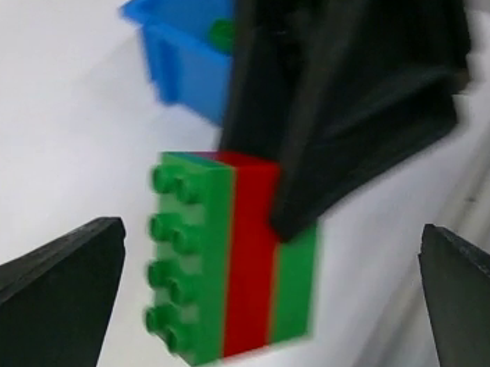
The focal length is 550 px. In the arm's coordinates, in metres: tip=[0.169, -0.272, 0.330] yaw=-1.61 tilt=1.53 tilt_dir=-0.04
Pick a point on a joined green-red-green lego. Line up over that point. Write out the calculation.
Joined green-red-green lego: at (233, 289)
Where the gripper would land: (264, 284)
Offset right in the picture ≈ -0.010 m
Offset up in the picture ≈ -0.003 m
Picture right, in the arm's axes = (cos(yaw), sin(yaw)) = (cos(-1.61), sin(-1.61)) = (-0.039, -0.999)
Picture up, in the arm's axes = (-sin(yaw), cos(yaw)) = (0.999, -0.039)
Move = offset right * picture right + offset up * picture up = -0.010 * (-0.039, -0.999) + (-0.003) * (0.999, -0.039) = (-0.003, 0.010) m
Goal = tip + move = (0.169, -0.272) + (-0.003, 0.010) = (0.166, -0.262) m
Length of the move = sqrt((-0.003)^2 + 0.010^2) = 0.010 m
Lined up already (within 0.02 m)? 0.010 < 0.02, so yes
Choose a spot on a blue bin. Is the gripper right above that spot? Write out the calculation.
Blue bin: at (184, 84)
Where the gripper would land: (264, 284)
Offset right in the picture ≈ -0.084 m
Offset up in the picture ≈ 0.322 m
Picture right, in the arm's axes = (cos(yaw), sin(yaw)) = (cos(-1.61), sin(-1.61)) = (-0.039, -0.999)
Picture up, in the arm's axes = (-sin(yaw), cos(yaw)) = (0.999, -0.039)
Move = offset right * picture right + offset up * picture up = -0.084 * (-0.039, -0.999) + 0.322 * (0.999, -0.039) = (0.325, 0.071) m
Goal = tip + move = (0.169, -0.272) + (0.325, 0.071) = (0.494, -0.201) m
Length of the move = sqrt(0.325^2 + 0.071^2) = 0.333 m
Lined up (within 0.02 m)? 0.333 >= 0.02, so no
